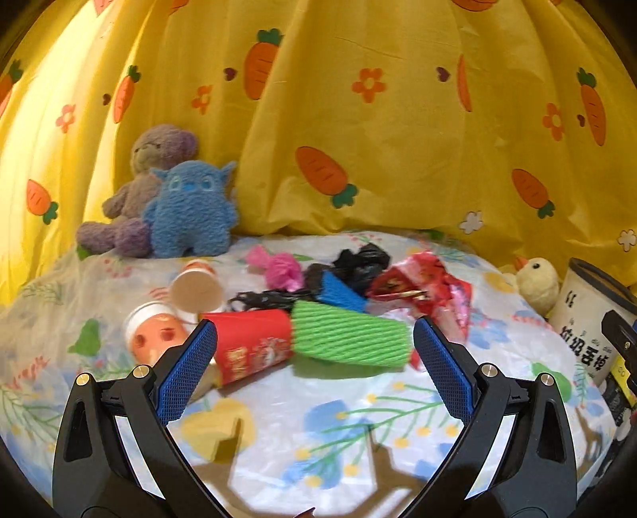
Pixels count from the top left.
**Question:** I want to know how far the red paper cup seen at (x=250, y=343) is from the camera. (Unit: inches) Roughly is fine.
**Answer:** 7in

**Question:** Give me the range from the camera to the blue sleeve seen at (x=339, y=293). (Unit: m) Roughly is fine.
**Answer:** 0.29m

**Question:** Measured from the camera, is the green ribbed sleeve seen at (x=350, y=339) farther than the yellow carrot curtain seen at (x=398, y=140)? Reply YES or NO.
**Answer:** NO

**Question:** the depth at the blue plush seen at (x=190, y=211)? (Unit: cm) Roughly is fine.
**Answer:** 41cm

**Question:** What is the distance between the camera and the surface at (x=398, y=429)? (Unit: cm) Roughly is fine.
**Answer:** 16cm

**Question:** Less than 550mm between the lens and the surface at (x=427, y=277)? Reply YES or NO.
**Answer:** YES

